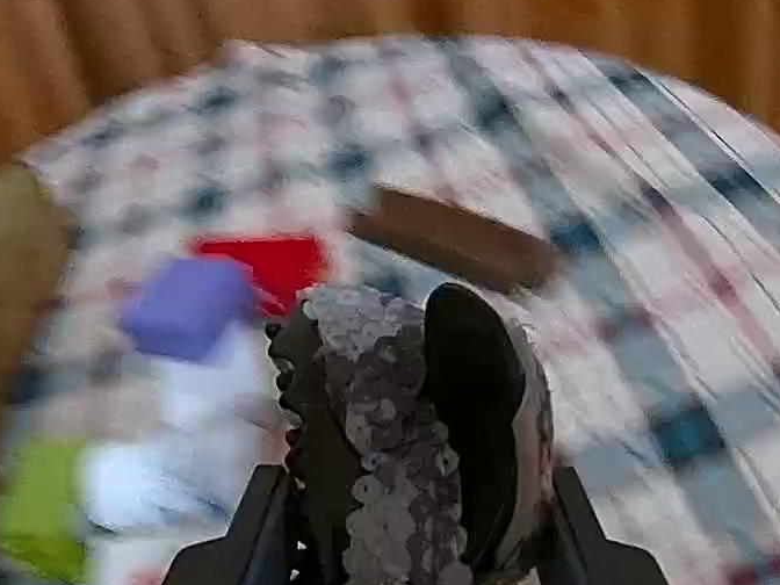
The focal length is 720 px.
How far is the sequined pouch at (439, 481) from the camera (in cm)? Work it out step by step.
Actual size ≈ 4.0 cm
Opposite edges: (288, 486), (551, 478)
Size in pixels = √((551 − 288)² + (486 − 478)²) = 263 px
Distance = focal length × actual size / size in pixels = 720 × 4.0 / 263 = 11.0 cm
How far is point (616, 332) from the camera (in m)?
0.247
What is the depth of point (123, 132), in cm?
43.9
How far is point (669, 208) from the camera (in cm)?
27.7
